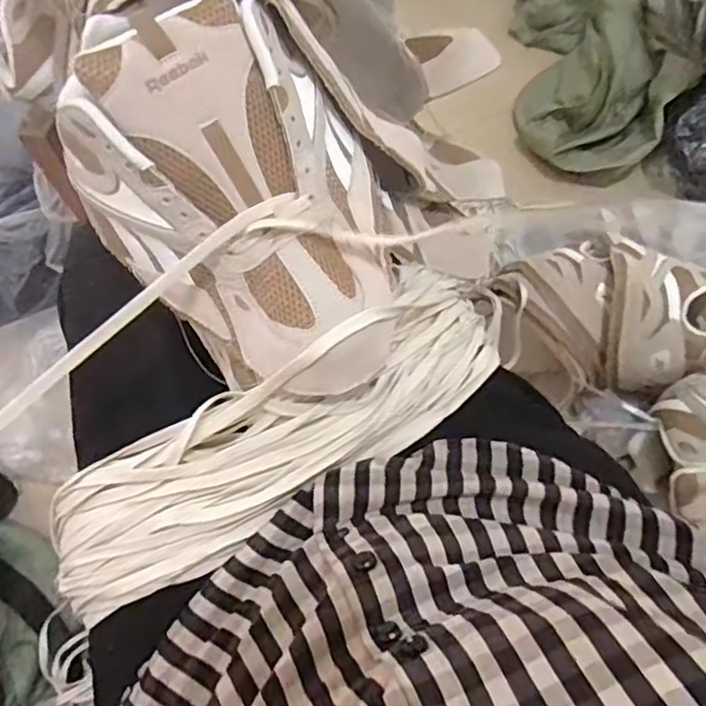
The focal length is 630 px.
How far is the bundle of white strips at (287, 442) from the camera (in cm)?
39.1
